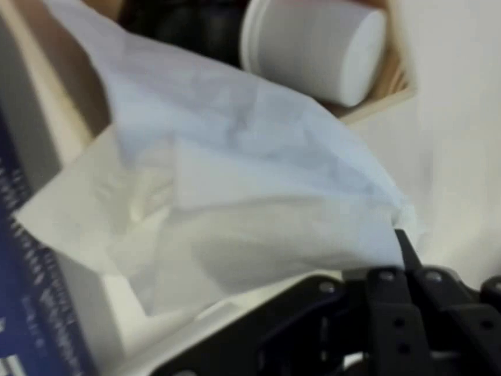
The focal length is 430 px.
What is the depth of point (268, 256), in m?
0.14
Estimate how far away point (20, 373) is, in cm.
22.0
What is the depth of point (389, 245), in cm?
14.1
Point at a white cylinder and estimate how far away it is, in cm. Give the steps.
Position in the image: (303, 50)
Opposite edges: (241, 25), (379, 62)
Size in the image = √((379 − 241)² + (62 − 25)²) = 143 px
Physical size ≈ 5.5 cm
Depth = focal length × physical size ÷ size in the image = 430 × 5.5 ÷ 143 = 16.5 cm
